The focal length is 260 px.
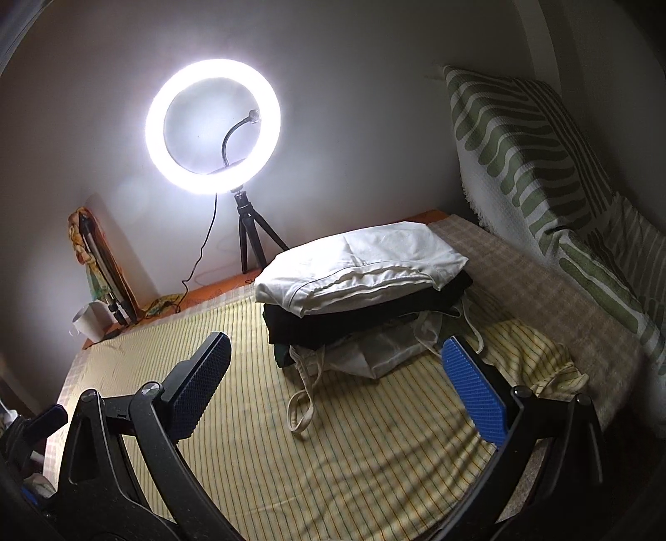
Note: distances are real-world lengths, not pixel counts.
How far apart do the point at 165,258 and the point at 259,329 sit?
32.7 cm

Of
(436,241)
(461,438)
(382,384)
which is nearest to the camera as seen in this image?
(461,438)

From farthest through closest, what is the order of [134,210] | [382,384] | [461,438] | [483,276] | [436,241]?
[134,210], [483,276], [436,241], [382,384], [461,438]

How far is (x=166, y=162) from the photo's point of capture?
1.216ft

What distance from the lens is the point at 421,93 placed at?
0.505m

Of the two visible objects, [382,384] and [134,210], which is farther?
[134,210]

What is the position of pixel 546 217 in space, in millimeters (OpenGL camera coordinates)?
(431, 91, -380)

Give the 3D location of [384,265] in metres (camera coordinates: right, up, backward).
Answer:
(0.065, -0.005, -0.327)

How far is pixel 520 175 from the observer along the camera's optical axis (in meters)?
0.416

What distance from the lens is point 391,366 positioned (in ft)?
0.925

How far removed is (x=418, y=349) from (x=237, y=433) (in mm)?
246

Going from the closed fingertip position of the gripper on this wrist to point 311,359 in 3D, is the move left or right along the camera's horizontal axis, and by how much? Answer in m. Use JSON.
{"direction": "left", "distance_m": 0.028}

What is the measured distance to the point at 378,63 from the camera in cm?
44.7

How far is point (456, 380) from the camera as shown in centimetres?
8.8

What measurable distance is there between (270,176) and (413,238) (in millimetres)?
332

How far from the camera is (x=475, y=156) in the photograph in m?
0.508

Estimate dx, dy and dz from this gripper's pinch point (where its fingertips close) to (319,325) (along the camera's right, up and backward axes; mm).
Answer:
(-18, -37, -161)

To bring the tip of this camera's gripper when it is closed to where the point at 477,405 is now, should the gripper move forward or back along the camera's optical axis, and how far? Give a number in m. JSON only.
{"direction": "back", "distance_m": 0.061}

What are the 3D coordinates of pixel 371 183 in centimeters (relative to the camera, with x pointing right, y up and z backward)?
(8.9, 18.8, -58.9)

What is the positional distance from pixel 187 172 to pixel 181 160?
0.071 m

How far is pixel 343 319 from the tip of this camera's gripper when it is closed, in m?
0.171

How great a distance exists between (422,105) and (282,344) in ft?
1.994

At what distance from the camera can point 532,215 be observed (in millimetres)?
418

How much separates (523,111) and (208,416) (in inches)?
36.65

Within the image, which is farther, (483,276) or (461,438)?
(483,276)

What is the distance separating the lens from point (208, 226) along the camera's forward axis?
1.696 feet

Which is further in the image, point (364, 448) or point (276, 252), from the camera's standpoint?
point (276, 252)
